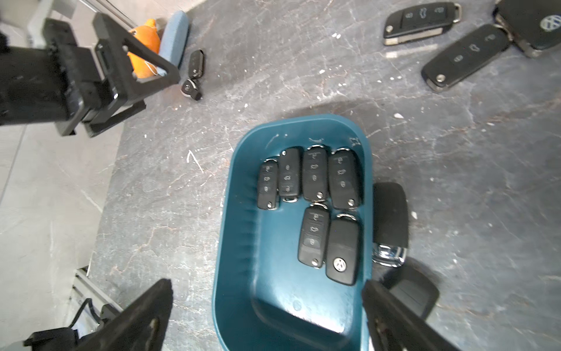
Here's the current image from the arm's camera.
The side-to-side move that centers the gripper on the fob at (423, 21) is 167 millimeters to the right.
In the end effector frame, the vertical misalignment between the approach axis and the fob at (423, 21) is 133 millimeters up.
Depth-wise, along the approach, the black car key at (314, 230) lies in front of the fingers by 118 millimeters.
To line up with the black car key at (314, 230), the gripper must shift right.
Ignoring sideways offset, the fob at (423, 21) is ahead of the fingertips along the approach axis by 202 millimeters.
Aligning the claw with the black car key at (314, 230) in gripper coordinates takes 51 millimeters to the right and 70 millimeters down.
